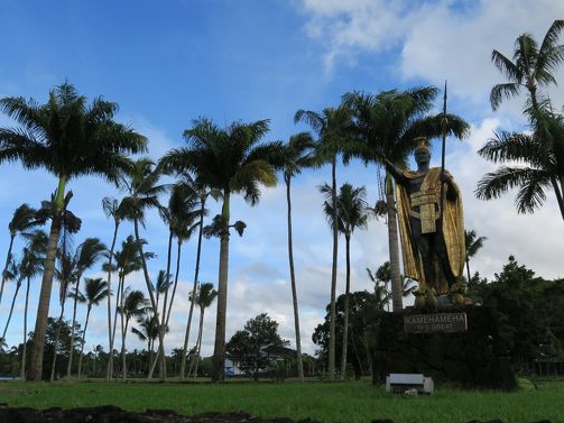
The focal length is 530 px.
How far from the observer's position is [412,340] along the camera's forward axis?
9759 millimetres

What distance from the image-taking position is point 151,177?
29.5 metres

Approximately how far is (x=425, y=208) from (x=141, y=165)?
55.7 feet

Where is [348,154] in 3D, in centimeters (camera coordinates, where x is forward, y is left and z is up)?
(1923, -242, 209)

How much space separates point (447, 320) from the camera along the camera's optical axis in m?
9.39

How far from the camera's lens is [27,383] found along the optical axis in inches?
546

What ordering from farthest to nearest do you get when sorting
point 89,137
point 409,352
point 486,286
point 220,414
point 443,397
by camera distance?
point 486,286 → point 89,137 → point 409,352 → point 443,397 → point 220,414

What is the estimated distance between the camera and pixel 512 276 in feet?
110

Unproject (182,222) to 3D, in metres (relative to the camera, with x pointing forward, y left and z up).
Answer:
(32.87, 6.15, -0.69)

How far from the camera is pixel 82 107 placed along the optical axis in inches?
695

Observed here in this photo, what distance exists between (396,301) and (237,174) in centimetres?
744

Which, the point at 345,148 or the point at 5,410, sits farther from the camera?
the point at 345,148

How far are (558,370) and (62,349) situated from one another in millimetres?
61381

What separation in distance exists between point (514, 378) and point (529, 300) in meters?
26.6

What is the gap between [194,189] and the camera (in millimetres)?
27861

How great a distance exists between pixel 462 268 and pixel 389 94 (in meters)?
10.2

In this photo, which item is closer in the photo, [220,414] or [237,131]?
[220,414]

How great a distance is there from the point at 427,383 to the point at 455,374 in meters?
1.54

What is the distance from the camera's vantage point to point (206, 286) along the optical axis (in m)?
50.8

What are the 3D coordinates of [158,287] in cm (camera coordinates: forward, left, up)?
(4685, 1082, -669)

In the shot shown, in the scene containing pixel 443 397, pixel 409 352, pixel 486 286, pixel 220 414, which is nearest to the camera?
pixel 220 414

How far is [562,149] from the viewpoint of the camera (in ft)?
58.8

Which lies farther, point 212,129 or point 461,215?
point 212,129
